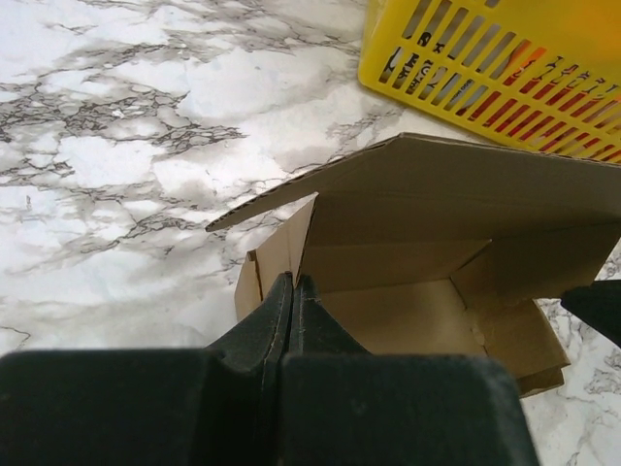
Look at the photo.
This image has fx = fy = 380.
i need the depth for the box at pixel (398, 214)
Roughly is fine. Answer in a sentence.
The picture puts the box at pixel (398, 214) at a depth of 16 centimetres.

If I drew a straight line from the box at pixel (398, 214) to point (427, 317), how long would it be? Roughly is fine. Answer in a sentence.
The distance from the box at pixel (398, 214) to point (427, 317) is 15 centimetres.

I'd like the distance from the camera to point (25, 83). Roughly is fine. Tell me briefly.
From the lens, point (25, 83) is about 26 centimetres away.

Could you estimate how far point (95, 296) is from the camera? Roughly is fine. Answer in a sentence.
The estimated depth of point (95, 296) from the camera is 21 centimetres.

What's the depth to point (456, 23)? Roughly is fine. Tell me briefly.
The distance between the lens and point (456, 23) is 29 centimetres.

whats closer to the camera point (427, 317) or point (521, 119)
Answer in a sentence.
Between point (427, 317) and point (521, 119), the one closer to the camera is point (427, 317).

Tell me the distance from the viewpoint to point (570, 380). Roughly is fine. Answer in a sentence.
From where the picture was taken, point (570, 380) is about 30 centimetres away.

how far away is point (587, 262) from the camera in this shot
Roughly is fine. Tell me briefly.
The camera is separated from point (587, 262) by 20 centimetres.

